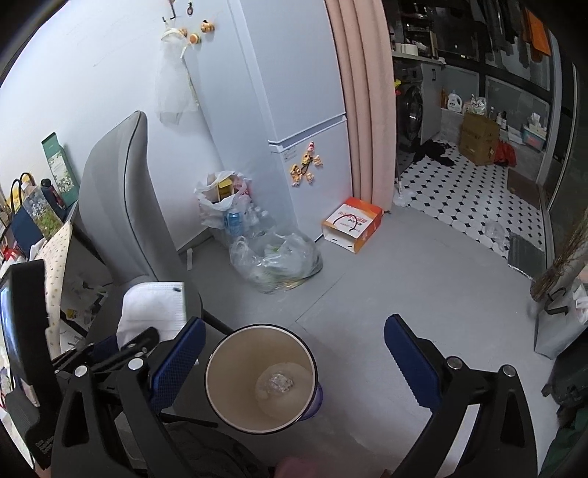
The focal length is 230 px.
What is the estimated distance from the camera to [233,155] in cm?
99.2

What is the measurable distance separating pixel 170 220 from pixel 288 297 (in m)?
0.794

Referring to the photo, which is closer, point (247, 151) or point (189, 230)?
point (247, 151)

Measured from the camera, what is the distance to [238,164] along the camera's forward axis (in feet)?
3.356

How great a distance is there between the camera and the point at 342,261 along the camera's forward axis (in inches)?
42.10

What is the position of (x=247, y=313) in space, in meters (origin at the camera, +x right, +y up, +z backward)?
(-0.207, -0.276, -0.972)

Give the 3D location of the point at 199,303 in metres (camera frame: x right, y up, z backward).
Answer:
(-0.255, -0.140, -0.565)

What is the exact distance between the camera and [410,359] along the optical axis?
0.078 meters

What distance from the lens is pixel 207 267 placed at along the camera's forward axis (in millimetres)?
1210

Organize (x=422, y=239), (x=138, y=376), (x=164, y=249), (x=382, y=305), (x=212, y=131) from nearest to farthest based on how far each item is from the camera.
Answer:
(x=138, y=376), (x=164, y=249), (x=382, y=305), (x=212, y=131), (x=422, y=239)

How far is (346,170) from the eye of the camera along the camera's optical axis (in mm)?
1092

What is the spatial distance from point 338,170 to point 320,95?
39.2cm

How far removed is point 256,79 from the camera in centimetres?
56.5

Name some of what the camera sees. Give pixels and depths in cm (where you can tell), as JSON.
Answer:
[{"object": "orange-and-white box", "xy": [353, 224], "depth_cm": 107.2}, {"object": "fridge", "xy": [294, 92], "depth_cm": 66.3}, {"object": "towel", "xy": [154, 313], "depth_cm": 19.2}, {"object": "crumpled clear wrapper", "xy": [276, 384]}]

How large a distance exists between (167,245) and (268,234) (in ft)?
2.001

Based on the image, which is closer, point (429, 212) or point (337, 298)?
point (337, 298)

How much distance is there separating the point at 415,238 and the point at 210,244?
3.907 feet

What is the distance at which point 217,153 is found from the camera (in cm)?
112.7
